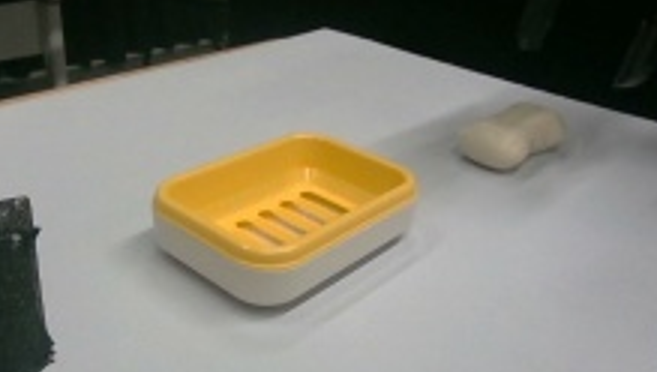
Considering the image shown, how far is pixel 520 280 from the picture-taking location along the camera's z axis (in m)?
0.350

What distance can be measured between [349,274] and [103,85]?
33.3 centimetres

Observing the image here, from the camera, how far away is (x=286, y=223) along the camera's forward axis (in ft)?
1.173

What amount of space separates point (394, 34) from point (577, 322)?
31.69 inches

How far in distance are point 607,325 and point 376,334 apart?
0.116 meters

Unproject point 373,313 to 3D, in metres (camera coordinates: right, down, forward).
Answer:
(0.021, 0.061, 0.313)

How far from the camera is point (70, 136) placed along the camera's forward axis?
46.1 centimetres

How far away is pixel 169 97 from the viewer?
0.548 m

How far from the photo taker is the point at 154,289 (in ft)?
1.023

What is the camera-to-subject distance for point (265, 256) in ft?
0.937

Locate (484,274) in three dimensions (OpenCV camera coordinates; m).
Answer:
(0.083, 0.048, 0.352)

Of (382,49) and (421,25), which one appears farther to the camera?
(421,25)

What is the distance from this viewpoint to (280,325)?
298 millimetres

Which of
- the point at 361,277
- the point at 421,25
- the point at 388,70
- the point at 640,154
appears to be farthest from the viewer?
the point at 421,25

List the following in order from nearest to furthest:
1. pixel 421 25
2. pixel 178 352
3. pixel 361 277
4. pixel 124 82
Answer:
1. pixel 178 352
2. pixel 361 277
3. pixel 124 82
4. pixel 421 25

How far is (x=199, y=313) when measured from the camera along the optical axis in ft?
0.984

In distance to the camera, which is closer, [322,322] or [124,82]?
[322,322]

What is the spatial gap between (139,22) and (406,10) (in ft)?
5.477

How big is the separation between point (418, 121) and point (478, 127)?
0.087m

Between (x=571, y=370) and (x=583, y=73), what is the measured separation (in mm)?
587

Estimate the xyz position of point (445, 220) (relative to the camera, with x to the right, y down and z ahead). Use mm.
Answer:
(71, 21, 403)

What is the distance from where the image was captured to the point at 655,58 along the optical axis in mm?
393

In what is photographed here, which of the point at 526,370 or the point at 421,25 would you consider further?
the point at 421,25
